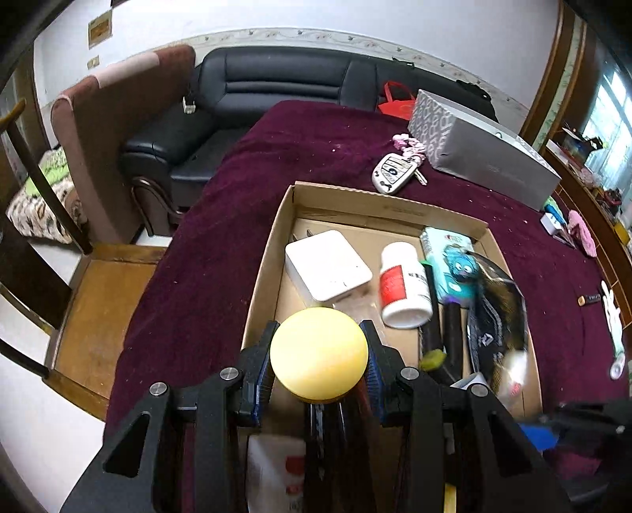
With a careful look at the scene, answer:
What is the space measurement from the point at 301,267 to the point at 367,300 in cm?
4.8

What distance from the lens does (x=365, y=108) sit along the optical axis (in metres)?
1.010

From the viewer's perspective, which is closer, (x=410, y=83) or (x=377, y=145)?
(x=377, y=145)

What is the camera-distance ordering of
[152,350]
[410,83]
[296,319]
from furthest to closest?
[410,83] > [152,350] > [296,319]

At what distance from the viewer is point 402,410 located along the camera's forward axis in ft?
0.209

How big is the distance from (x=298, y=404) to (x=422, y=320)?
9.5cm

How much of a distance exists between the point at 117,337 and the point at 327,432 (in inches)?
19.41

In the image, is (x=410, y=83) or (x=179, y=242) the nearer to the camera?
(x=179, y=242)

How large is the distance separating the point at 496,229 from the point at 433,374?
0.249 m

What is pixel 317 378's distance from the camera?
3.15 inches

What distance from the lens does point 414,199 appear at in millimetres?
264

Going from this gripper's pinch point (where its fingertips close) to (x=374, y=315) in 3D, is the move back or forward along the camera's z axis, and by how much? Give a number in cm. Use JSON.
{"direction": "forward", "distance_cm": 2.2}

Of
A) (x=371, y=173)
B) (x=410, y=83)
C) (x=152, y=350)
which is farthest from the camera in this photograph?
(x=410, y=83)

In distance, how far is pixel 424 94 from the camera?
0.324 m

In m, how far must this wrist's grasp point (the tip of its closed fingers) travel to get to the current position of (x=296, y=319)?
0.039

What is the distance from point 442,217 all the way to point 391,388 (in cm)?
18.1

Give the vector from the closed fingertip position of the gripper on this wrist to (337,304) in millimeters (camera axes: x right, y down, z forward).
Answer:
(13, -11, 20)

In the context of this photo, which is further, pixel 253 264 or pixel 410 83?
pixel 410 83

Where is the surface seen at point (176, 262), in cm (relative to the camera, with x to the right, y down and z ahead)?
(-10.7, -0.4, 16.2)

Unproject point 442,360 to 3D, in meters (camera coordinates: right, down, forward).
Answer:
(0.082, 0.062, 0.135)

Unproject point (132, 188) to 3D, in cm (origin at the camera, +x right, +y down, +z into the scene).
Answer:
(-86.5, -37.0, 85.1)

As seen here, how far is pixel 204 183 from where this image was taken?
2.723 ft

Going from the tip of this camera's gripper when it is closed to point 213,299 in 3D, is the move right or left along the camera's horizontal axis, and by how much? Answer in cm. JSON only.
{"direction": "left", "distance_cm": 6.9}

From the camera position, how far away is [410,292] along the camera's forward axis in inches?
5.58

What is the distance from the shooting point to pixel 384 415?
6.4 centimetres

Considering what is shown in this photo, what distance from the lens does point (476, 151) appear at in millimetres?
275

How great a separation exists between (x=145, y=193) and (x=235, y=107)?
2.004 ft
